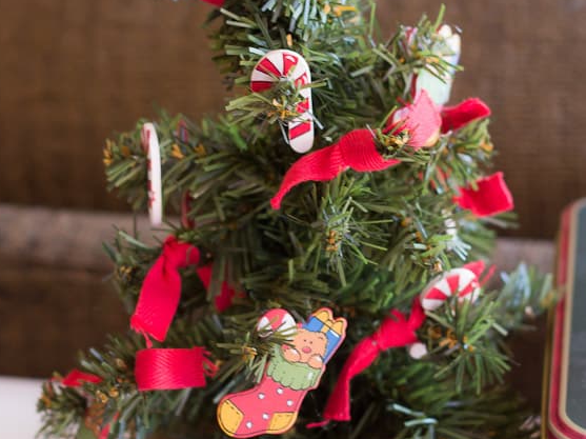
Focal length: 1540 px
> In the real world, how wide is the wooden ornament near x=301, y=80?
0.8 inches
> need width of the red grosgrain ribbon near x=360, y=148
0.6 inches
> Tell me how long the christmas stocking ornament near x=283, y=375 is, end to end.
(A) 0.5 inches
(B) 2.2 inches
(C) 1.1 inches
B
